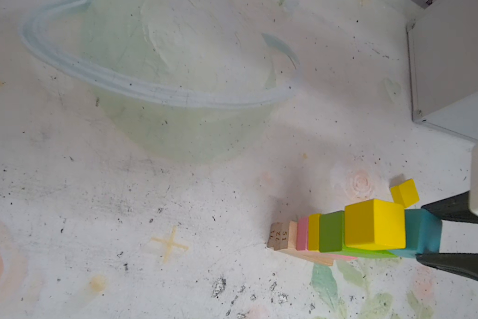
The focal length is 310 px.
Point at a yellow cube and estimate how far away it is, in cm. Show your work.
Pixel: (373, 219)
Edge pixels: (344, 224), (404, 224)
Apparent size = 404 − 344 = 60 px
Real size ≈ 4.1 cm
Depth = focal length × real size / apparent size = 310 × 4.1 / 60 = 21.2 cm
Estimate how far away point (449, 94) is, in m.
0.41
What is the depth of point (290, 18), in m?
0.39
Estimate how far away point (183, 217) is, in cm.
29.0
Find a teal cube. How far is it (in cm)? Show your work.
Pixel: (423, 225)
Edge pixels: (410, 257), (430, 213)
Apparent size = √((430 − 410)² + (257 − 213)²) = 48 px
Real size ≈ 3.3 cm
Depth = focal length × real size / apparent size = 310 × 3.3 / 48 = 21.3 cm
